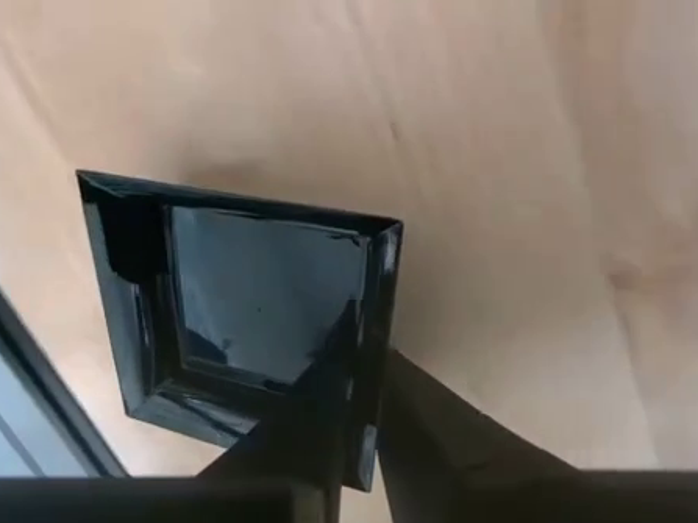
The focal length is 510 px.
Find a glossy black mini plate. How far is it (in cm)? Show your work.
Pixel: (249, 281)
Endpoints: (107, 311), (384, 355)
Span in the image = sqrt((384 - 107)^2 + (355 - 311)^2) = 280 px
Real span ≈ 5.2 cm
Depth = focal length * real span / span in the image = 510 * 5.2 / 280 = 9.5 cm
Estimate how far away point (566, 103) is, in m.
0.074
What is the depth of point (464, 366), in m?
0.100
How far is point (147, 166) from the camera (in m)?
0.106
